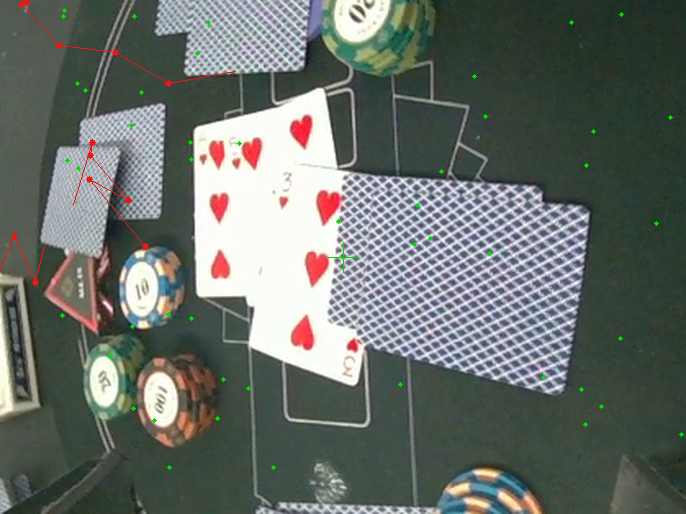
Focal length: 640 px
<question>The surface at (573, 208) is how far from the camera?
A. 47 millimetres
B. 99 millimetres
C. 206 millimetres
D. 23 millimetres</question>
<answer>C.</answer>
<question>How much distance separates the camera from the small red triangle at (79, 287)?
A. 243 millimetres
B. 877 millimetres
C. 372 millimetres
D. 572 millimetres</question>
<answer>C.</answer>
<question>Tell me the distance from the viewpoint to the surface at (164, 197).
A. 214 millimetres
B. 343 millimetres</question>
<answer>B.</answer>
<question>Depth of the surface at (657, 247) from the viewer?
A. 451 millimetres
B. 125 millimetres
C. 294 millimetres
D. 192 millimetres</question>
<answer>D.</answer>
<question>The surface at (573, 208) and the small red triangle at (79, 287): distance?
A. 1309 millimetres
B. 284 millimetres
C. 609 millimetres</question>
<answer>B.</answer>
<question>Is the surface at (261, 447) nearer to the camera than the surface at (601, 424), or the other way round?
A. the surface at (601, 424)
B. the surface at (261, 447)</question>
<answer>A.</answer>
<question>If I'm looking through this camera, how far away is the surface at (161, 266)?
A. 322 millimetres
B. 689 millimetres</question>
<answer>A.</answer>
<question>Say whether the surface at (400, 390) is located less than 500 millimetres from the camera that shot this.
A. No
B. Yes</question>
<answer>B.</answer>
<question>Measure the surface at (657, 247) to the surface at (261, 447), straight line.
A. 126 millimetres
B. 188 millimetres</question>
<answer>B.</answer>
